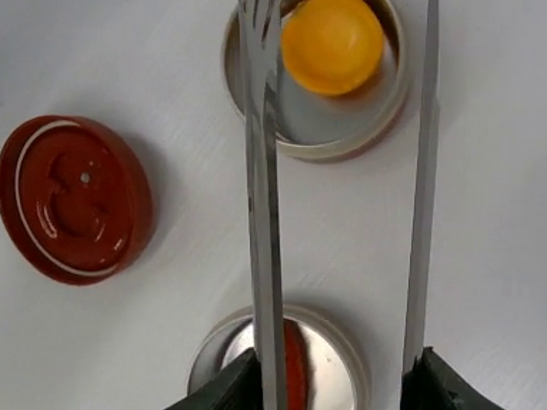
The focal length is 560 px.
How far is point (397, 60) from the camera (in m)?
0.347
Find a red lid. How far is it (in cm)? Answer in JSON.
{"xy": [73, 195], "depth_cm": 38.5}
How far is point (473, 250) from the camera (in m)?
0.368
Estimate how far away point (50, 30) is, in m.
0.400
